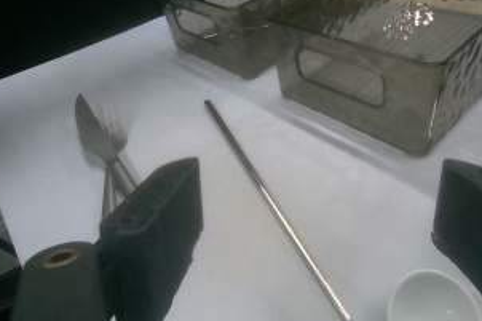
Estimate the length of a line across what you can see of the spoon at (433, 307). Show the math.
Physical size ≈ 4.0 cm
Opposite edges: (388, 307), (478, 307)
Apparent size = 478 - 388 = 90 px
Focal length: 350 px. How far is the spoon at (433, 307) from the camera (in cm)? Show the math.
Distance = focal length × physical size / apparent size = 350 × 4.0 / 90 = 15.6 cm
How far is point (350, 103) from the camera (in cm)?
27.0
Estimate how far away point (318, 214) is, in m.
0.228
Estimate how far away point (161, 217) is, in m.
0.071
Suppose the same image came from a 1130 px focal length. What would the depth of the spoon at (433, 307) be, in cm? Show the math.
Distance = focal length × physical size / apparent size = 1130 × 4.0 / 90 = 50.2 cm
